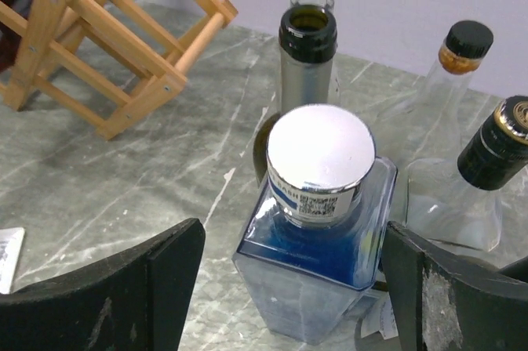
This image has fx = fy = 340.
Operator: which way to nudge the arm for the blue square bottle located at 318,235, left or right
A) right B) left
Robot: A
